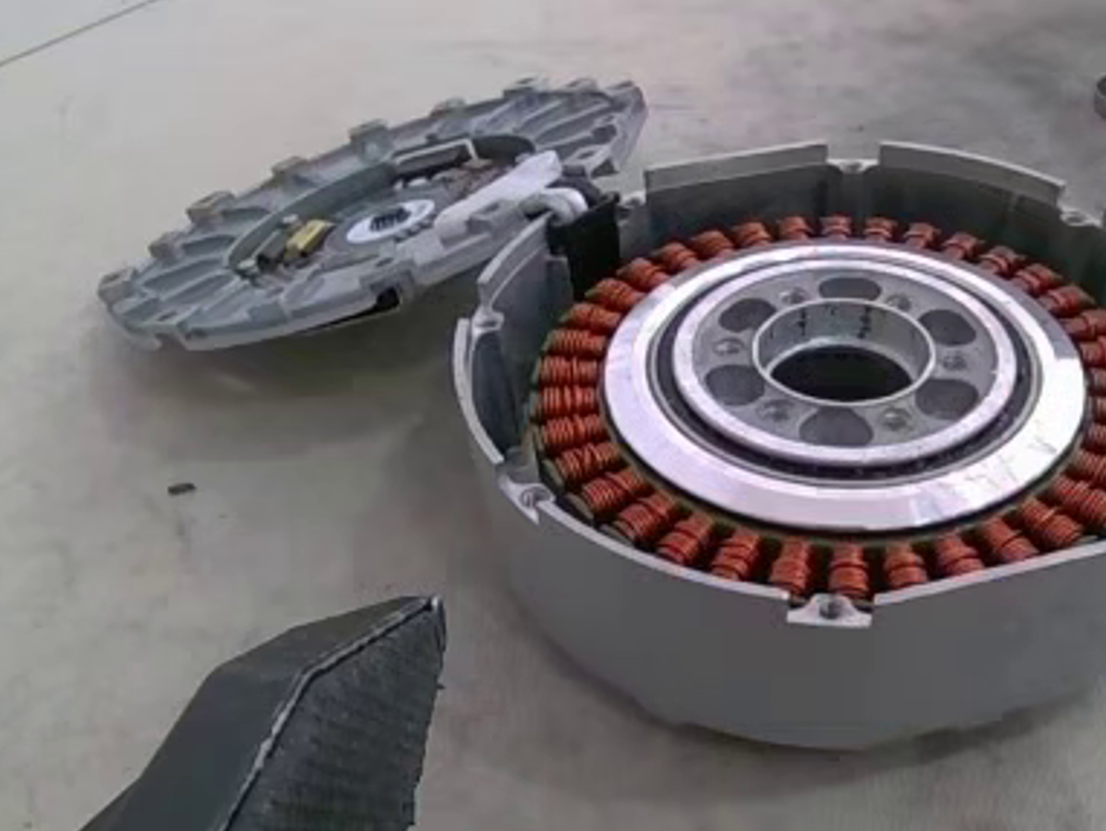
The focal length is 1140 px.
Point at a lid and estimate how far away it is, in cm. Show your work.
Position in the image: (360, 224)
Endpoints: (125, 332), (642, 97)
Size in the image = √((642 - 125)² + (332 - 97)²) = 568 px
Actual size ≈ 9.1 cm
Distance from the camera = focal length · actual size / size in the image = 1140 · 9.1 / 568 = 18.3 cm
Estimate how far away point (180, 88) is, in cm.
23.9
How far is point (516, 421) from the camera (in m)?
0.14
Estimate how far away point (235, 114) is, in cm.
23.0
